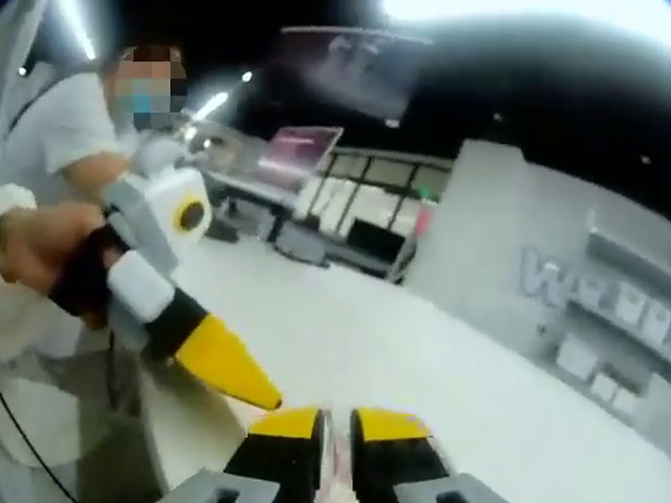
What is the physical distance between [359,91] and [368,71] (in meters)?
0.079

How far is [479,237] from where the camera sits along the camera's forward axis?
265.8cm

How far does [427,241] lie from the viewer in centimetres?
297.2

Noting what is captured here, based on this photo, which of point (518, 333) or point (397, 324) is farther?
point (518, 333)

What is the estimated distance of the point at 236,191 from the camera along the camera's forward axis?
0.630 metres

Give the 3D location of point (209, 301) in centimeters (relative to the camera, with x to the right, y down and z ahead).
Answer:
(-12.1, 4.6, 24.5)

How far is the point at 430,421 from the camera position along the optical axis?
0.670 feet

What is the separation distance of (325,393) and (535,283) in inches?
110.43

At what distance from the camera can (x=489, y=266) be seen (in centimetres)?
253.4

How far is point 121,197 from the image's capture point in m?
0.130

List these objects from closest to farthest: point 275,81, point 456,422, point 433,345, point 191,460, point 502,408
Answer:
1. point 191,460
2. point 456,422
3. point 502,408
4. point 433,345
5. point 275,81

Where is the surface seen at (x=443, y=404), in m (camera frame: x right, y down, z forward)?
(0.117, 0.159, 0.247)

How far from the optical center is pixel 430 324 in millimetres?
679

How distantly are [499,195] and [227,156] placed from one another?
190.84 inches

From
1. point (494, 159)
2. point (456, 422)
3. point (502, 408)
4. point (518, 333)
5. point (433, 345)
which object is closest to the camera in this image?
point (456, 422)

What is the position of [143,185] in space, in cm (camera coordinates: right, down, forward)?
(-11.8, -4.5, 14.0)

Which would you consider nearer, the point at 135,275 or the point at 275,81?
the point at 135,275

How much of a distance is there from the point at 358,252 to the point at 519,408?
8.033 ft

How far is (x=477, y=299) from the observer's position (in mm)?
2530

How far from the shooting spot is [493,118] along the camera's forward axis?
239.0 centimetres

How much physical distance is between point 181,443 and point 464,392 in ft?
1.104

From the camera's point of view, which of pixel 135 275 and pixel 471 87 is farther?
pixel 471 87

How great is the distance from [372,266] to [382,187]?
7.006 ft
